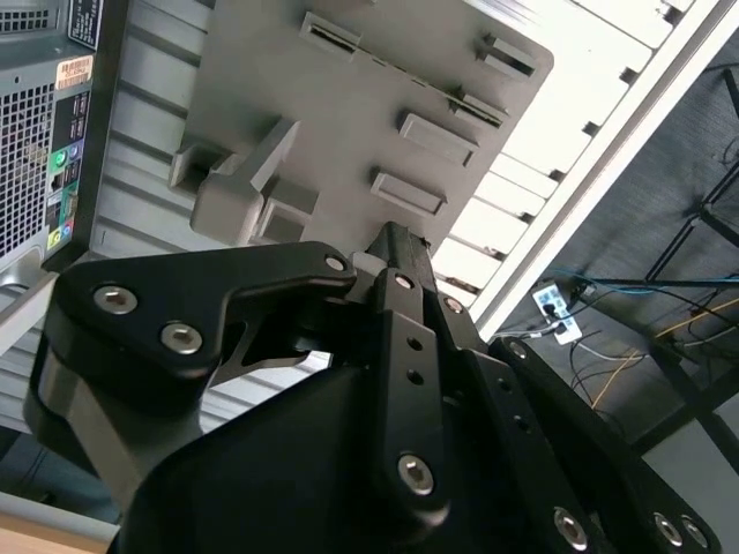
### How far does the point at x=715, y=176 lie from the point of view of this shot, in inches? No need to be exact.
About 46 in.

### Hey, which is nearer the camera, the point at x=409, y=320 or the point at x=386, y=436?
The point at x=386, y=436.

### Which object lies further away from the lens, the point at x=655, y=373 or the point at x=206, y=262?
The point at x=655, y=373.

### Tell me how far it is between the point at x=206, y=262 and the point at x=655, y=373. (Unit: inches) No need to be exact.
About 70 in.

